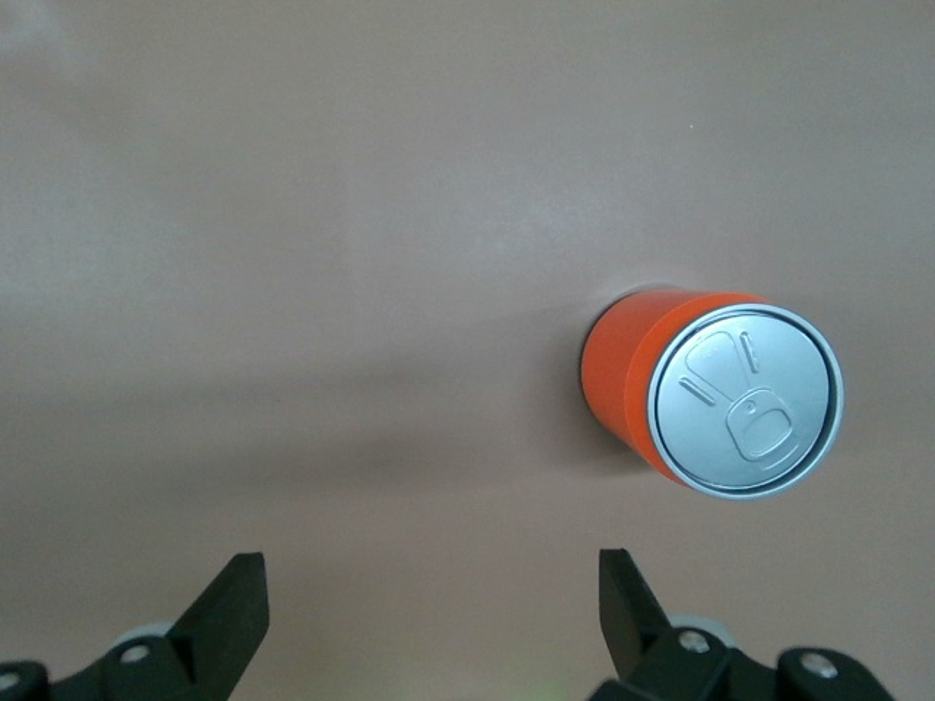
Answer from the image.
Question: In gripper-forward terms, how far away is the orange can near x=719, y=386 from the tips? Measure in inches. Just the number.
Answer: 11.5

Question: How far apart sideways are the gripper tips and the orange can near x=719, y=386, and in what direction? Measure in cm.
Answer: right by 21.5

